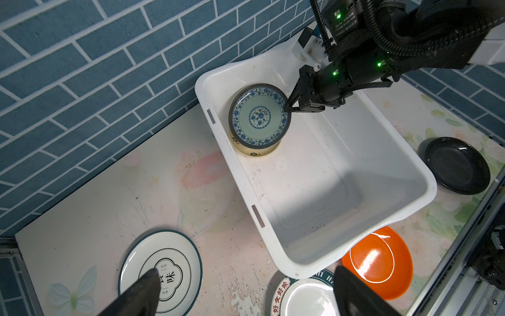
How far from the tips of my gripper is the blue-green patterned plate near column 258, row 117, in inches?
About 14.9in.
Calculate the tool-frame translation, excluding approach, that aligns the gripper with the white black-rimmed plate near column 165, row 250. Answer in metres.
Left: 0.180m / down: 0.246m.
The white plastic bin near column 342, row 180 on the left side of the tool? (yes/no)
No.
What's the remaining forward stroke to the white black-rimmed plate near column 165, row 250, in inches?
About 9.2in.
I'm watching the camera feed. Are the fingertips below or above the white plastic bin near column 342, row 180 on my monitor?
Below.
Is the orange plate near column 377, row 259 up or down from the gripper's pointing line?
Down.
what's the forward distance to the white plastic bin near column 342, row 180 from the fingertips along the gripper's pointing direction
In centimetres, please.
About 33.6cm.
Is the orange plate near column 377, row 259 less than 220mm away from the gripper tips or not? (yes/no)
No.
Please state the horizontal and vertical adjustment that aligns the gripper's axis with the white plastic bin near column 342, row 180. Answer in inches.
Right: 10.1in / down: 5.3in.
